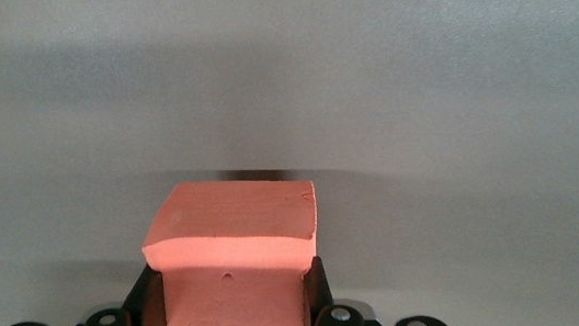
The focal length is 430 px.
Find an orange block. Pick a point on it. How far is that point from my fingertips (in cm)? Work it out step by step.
Where the fingertips would meet: at (234, 277), depth: about 16.4 cm
Orange block: at (231, 244), depth: about 13.8 cm
Ahead = object depth - fingertip depth = 13.8 - 16.4 = -2.6 cm
Right of the fingertips: about 0.1 cm
Down from the fingertips: about -2.0 cm
Straight-line distance = sqrt(ahead^2 + right^2 + down^2) = sqrt((-2.6)^2 + 0.1^2 + (-2.0)^2) = 3.3 cm
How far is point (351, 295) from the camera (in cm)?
22.7
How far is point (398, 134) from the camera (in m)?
0.208
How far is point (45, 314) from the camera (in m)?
0.249
